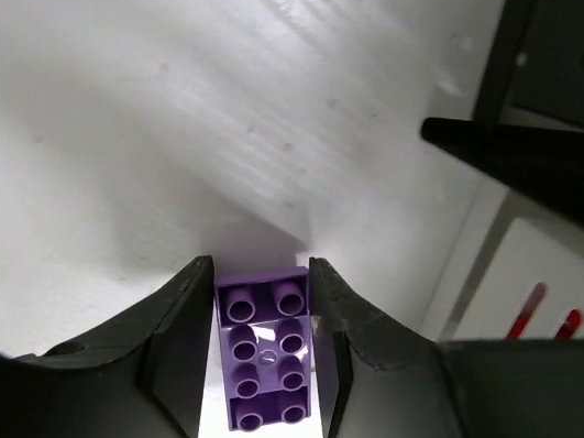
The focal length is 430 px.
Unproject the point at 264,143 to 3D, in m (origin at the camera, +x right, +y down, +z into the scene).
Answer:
(-0.009, -0.024, 0.136)

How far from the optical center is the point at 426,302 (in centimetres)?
18.2

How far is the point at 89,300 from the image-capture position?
0.146 metres

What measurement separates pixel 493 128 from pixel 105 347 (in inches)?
5.03

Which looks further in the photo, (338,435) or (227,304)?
(227,304)

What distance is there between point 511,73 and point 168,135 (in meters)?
0.104

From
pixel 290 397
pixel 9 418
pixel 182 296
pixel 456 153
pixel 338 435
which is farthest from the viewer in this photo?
pixel 290 397

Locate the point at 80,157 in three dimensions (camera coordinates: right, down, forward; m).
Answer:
(-0.063, -0.018, 0.125)

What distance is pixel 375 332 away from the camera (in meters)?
0.082

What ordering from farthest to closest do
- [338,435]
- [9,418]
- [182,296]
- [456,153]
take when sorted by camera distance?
1. [456,153]
2. [182,296]
3. [338,435]
4. [9,418]

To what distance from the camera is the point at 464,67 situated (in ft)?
0.462

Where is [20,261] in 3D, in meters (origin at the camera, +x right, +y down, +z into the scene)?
(-0.087, 0.014, 0.134)

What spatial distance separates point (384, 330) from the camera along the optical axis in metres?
0.084

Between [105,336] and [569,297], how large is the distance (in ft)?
0.388

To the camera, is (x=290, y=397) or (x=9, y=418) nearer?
(x=9, y=418)

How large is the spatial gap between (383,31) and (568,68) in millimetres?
50

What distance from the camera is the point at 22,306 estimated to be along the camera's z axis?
14.1 cm

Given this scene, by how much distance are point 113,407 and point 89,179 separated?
3.42 inches

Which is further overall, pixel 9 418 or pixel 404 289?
pixel 404 289

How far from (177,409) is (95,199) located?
7.1cm

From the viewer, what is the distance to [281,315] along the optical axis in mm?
147

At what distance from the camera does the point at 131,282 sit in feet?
0.481

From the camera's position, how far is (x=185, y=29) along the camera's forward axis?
0.117 metres
